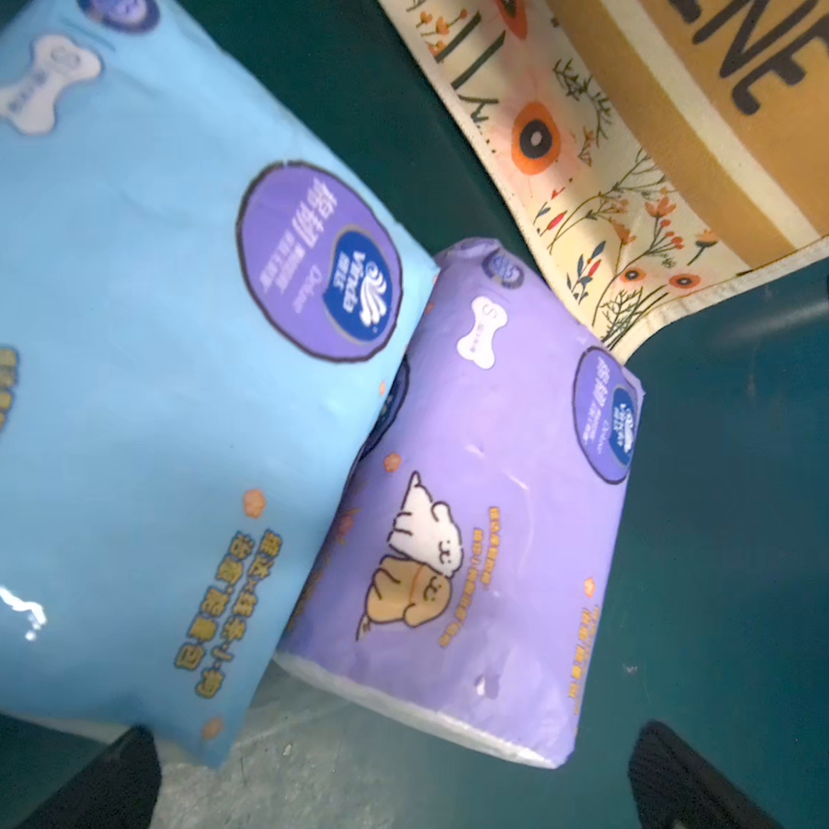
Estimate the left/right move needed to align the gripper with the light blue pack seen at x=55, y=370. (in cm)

left by 5.8 cm

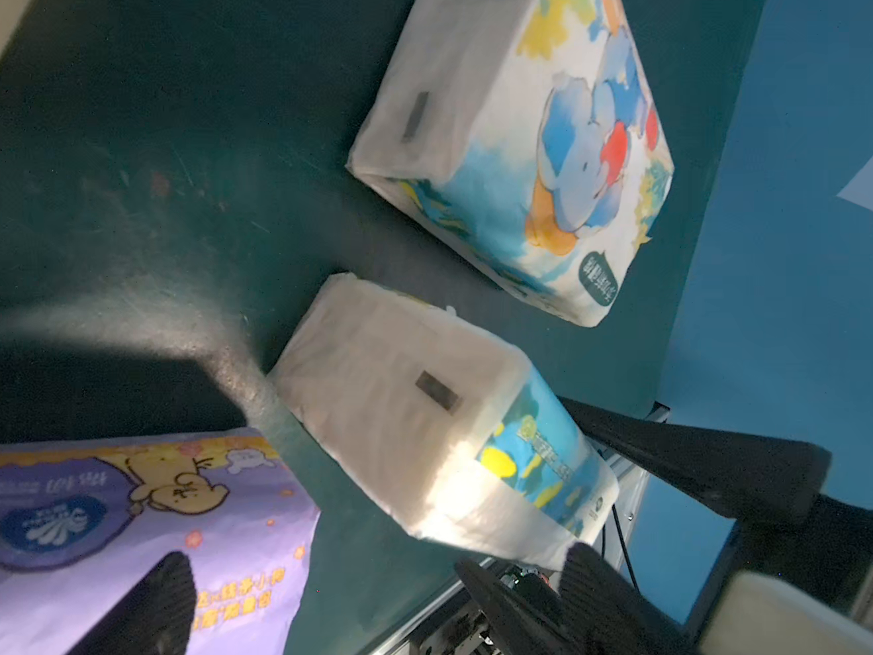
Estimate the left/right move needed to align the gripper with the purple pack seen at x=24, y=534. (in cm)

left by 8.3 cm

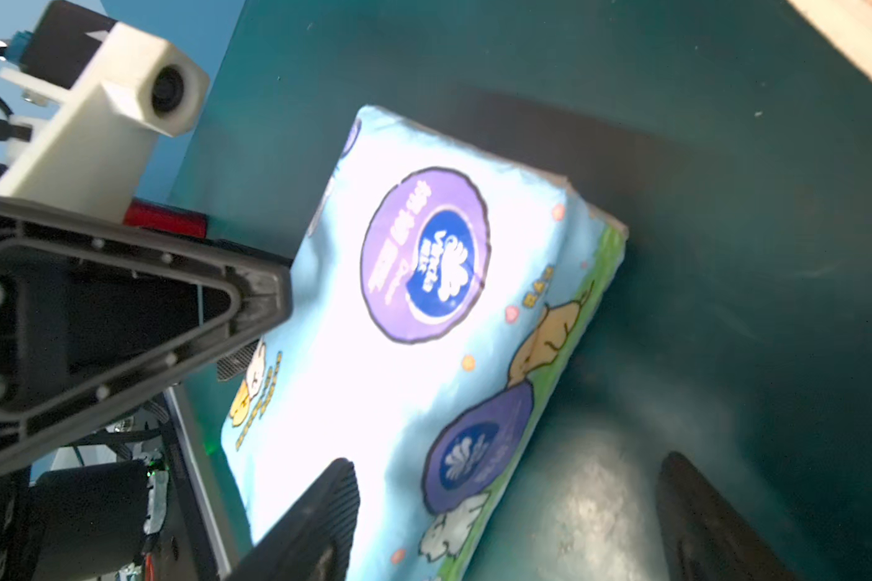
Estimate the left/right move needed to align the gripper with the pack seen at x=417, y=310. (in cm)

left by 2.1 cm

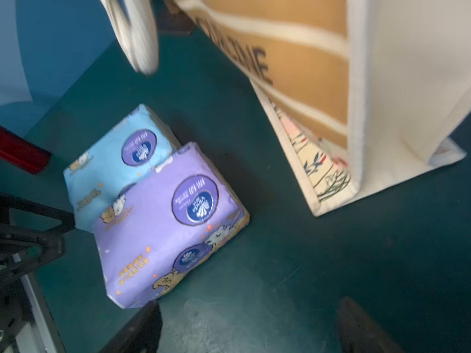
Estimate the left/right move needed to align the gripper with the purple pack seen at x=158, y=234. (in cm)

left by 7.7 cm

